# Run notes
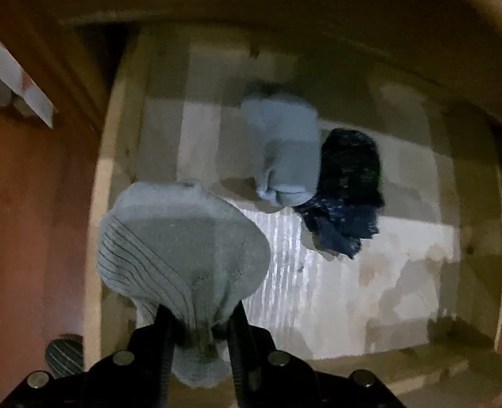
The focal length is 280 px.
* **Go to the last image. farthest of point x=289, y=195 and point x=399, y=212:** point x=399, y=212
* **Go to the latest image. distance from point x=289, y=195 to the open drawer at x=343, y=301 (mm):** 112
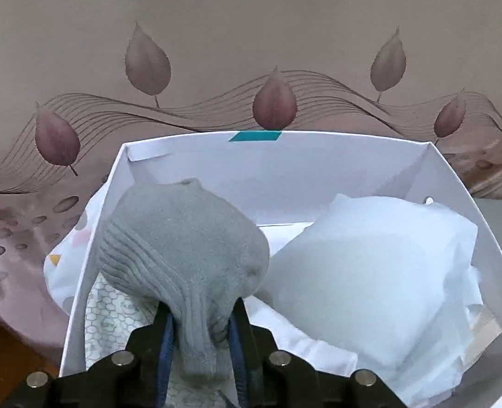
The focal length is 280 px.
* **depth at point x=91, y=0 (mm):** 197
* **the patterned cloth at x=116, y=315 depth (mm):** 126
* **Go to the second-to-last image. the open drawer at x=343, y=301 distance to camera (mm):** 230
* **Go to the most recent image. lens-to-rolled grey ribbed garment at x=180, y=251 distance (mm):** 102
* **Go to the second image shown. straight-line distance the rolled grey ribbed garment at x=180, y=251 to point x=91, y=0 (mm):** 275
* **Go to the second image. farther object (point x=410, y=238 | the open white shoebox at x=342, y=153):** open white shoebox at x=342, y=153
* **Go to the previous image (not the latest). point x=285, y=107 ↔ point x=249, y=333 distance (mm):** 167
